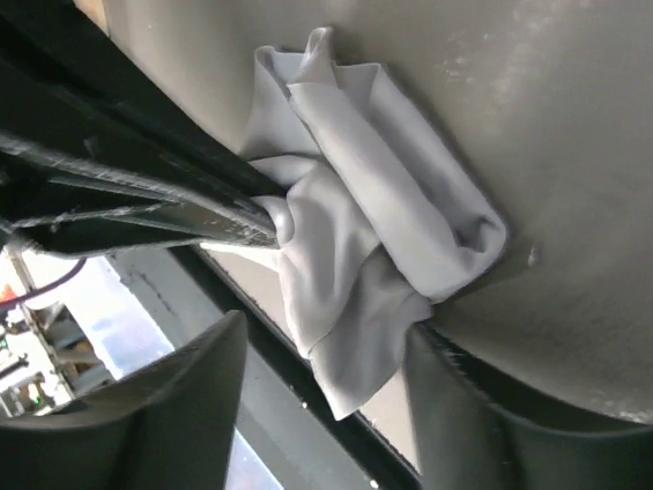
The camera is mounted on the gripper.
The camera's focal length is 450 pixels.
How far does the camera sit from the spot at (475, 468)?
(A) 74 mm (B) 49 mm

A

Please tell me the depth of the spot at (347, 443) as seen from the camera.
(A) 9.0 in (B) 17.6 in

A

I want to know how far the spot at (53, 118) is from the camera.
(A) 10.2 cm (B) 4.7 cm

A

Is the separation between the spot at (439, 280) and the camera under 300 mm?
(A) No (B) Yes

B

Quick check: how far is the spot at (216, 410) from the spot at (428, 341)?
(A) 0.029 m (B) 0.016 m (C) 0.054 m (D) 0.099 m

C

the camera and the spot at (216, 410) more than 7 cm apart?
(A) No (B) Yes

B

